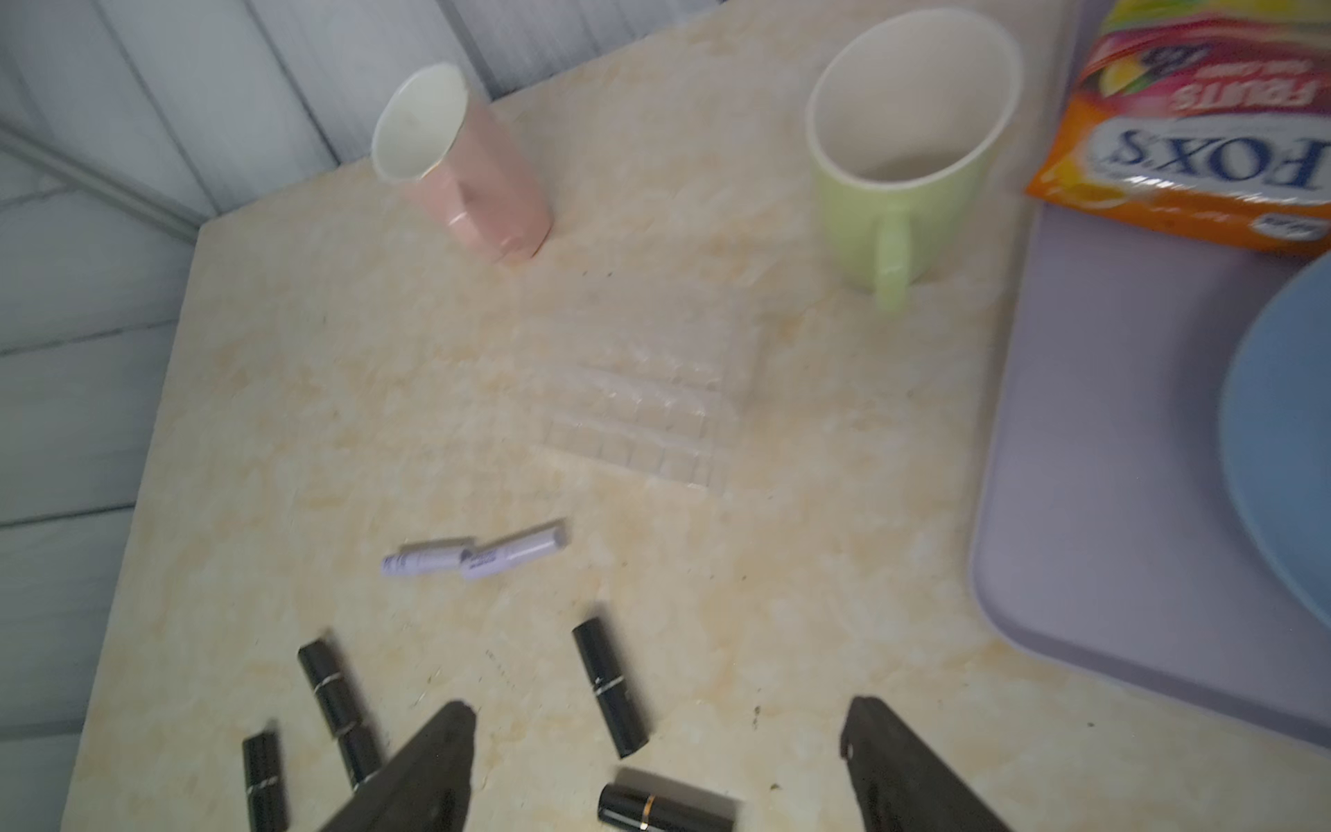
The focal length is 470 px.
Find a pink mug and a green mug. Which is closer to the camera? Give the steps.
Pink mug: pixel (432, 111), depth ≈ 32.9 cm
Green mug: pixel (912, 102), depth ≈ 23.3 cm
Compare the depths: 23.3 < 32.9
Closer to the camera: green mug
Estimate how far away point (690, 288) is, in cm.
33.3
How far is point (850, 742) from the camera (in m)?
0.088
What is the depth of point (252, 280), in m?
0.539
